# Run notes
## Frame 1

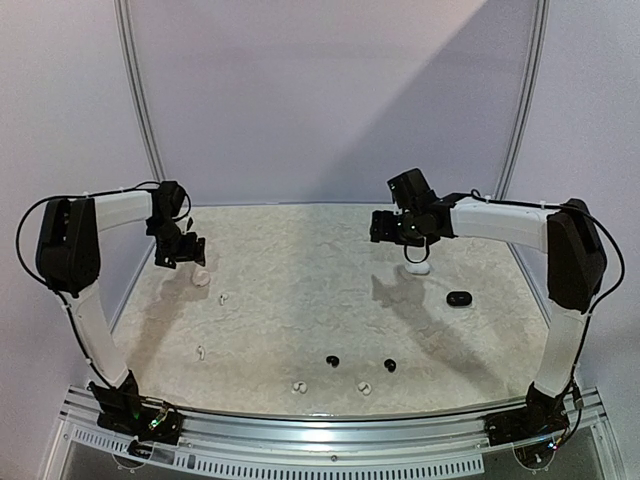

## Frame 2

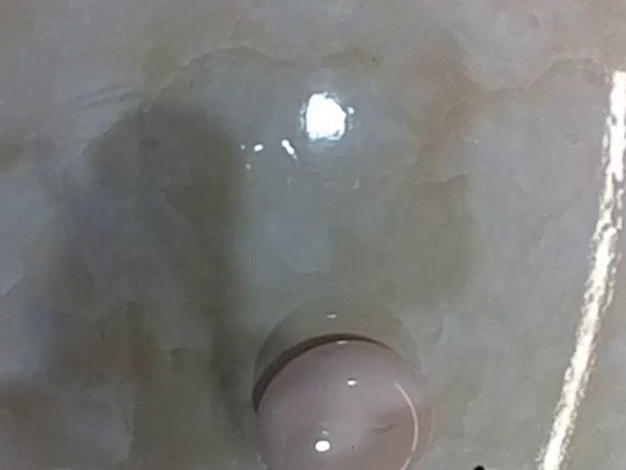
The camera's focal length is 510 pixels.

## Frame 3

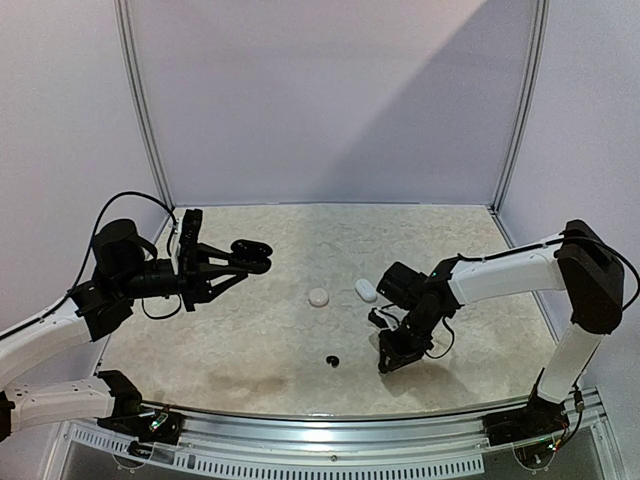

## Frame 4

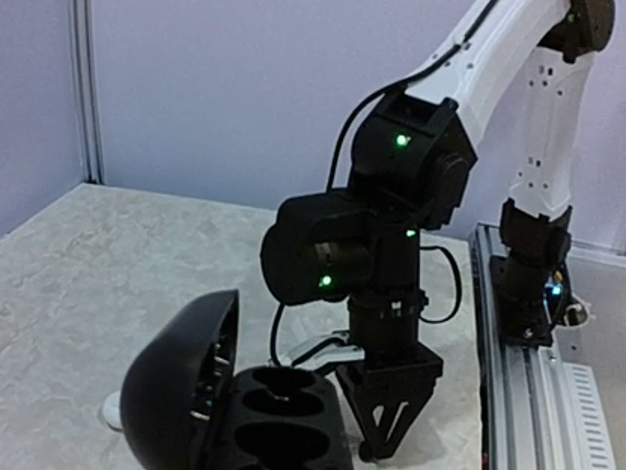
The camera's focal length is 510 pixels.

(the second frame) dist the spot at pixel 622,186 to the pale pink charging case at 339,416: 11.6 centimeters.
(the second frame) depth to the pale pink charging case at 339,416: 14.3 centimeters.
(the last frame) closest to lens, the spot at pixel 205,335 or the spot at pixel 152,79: The spot at pixel 205,335.
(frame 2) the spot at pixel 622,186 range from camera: 14.7 centimeters.
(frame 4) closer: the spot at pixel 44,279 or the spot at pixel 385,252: The spot at pixel 385,252.
